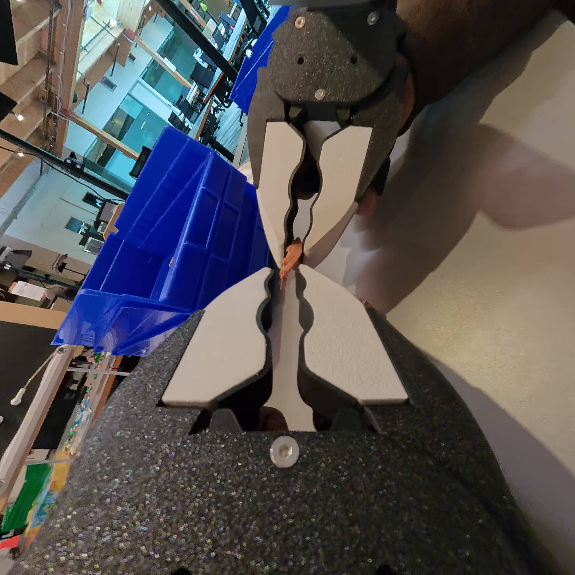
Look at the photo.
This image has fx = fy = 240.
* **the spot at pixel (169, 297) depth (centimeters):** 20.3
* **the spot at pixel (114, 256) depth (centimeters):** 44.2
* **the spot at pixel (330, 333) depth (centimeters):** 8.4
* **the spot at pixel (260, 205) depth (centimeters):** 16.0
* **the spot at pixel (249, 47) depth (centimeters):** 329.4
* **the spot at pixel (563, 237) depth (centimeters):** 13.6
